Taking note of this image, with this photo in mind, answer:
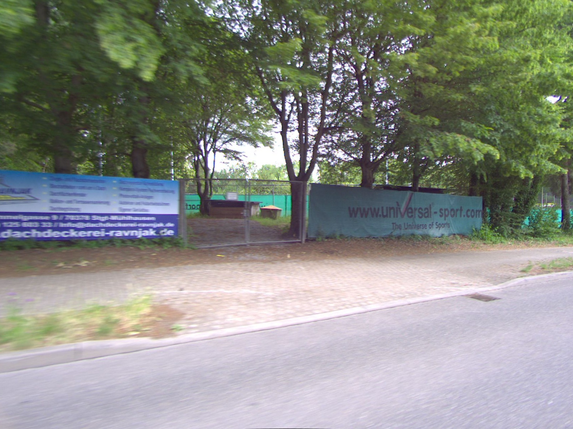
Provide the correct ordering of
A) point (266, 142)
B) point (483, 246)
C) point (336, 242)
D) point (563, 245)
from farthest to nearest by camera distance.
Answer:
point (266, 142), point (563, 245), point (483, 246), point (336, 242)

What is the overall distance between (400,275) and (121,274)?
5978 millimetres

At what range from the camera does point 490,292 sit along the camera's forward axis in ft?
22.6

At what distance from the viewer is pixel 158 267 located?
304 inches

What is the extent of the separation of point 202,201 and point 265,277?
68.8ft

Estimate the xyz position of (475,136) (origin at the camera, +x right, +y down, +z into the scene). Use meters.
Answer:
(5.24, -2.10, 9.73)

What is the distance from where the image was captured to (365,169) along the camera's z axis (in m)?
14.6

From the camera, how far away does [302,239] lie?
12.3 metres

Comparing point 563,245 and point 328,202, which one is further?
point 563,245

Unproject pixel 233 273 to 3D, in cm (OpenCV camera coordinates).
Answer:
(-112, 121, 747)

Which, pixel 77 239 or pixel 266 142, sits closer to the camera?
pixel 77 239

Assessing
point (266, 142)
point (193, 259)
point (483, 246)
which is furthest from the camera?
point (266, 142)

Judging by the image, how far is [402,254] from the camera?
10.9 meters

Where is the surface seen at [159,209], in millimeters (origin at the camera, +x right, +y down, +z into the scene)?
(-3574, -139, 9992)

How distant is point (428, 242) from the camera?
44.7 feet

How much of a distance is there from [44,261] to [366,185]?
10564 millimetres

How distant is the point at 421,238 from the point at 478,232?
13.4 feet

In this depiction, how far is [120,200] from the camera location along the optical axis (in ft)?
31.2

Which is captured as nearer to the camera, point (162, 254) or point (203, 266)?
point (203, 266)

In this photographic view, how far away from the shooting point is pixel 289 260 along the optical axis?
29.9 ft

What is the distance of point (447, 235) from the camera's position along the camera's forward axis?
1560cm

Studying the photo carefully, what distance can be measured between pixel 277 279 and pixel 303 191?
535 cm

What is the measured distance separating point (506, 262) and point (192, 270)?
8.67m
